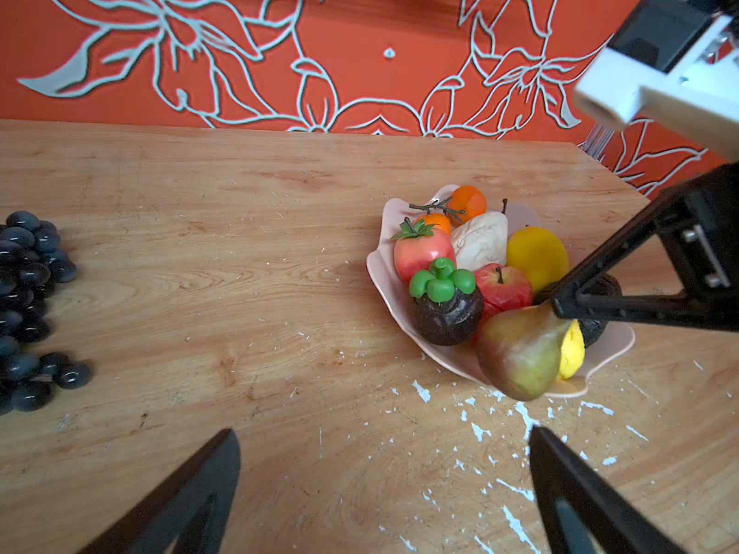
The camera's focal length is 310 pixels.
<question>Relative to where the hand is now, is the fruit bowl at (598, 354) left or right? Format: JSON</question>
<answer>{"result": "right"}</answer>
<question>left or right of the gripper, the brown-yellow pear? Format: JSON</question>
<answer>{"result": "right"}</answer>
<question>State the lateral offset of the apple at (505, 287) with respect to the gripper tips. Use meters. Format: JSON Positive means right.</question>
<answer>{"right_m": 0.11}</answer>
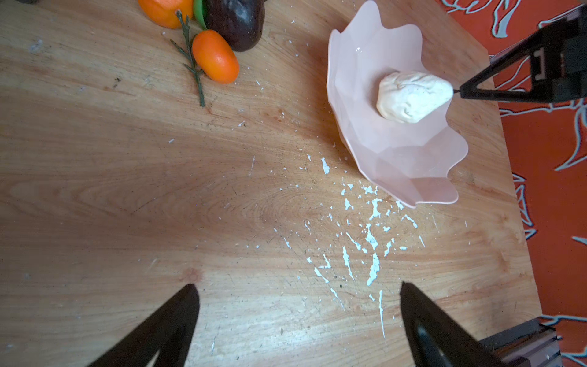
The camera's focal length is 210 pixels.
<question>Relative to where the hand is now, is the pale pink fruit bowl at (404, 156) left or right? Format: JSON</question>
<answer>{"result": "right"}</answer>
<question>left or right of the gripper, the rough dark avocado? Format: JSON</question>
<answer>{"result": "left"}</answer>
